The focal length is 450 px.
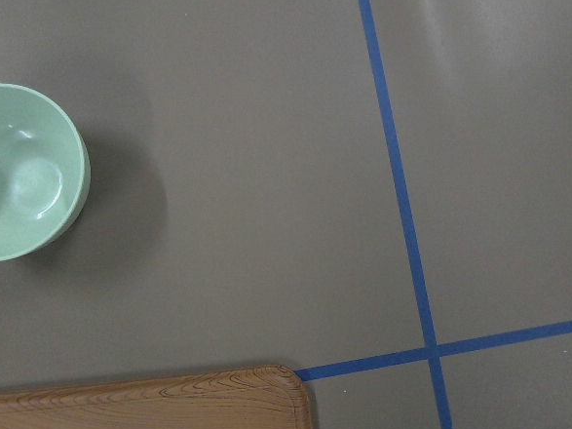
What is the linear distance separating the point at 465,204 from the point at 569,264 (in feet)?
0.338

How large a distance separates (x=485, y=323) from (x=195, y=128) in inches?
11.82

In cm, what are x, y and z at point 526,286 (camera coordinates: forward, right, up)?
(38.8, 20.6, -6.1)

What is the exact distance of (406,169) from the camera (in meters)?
0.397

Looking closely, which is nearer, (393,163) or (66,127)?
(66,127)

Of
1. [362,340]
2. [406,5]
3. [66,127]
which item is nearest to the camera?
[66,127]

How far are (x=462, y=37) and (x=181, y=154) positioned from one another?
0.899 ft

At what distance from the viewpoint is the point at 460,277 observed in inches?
15.26

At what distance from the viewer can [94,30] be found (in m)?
0.405

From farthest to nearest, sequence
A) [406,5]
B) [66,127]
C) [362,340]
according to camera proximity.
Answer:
[406,5] → [362,340] → [66,127]

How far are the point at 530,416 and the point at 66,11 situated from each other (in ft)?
1.753

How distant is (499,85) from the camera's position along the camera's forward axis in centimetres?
40.6

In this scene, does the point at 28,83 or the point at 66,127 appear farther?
the point at 28,83

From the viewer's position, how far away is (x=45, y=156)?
1.249 ft

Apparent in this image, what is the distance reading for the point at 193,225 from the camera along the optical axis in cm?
38.8

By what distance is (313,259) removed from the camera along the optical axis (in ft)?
1.269

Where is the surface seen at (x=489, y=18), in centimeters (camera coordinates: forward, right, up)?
(41.3, 18.6, 18.0)

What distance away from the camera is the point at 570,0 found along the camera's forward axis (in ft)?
1.366

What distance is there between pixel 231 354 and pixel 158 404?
0.067 m

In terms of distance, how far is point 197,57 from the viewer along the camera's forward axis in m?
0.404

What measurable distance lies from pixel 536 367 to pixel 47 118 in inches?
17.66

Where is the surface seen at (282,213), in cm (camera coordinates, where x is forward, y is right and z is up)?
(39.1, -0.3, 0.1)
